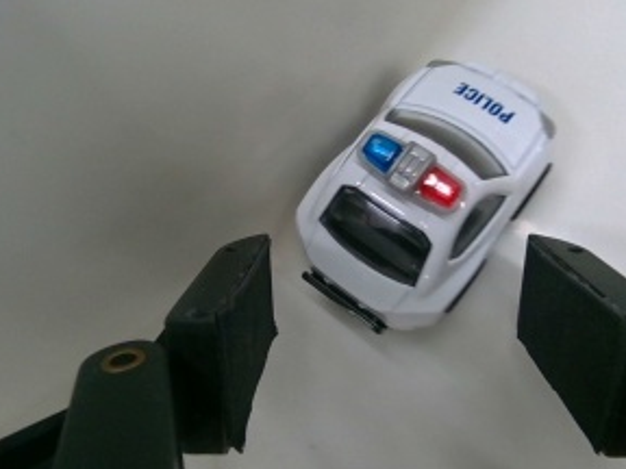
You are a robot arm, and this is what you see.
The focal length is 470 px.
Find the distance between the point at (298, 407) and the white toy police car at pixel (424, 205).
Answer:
67 mm.
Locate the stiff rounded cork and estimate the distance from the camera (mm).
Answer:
I don't see the stiff rounded cork anywhere in the frame.
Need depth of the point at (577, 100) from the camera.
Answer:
117 mm.
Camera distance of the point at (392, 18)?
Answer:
106 mm.
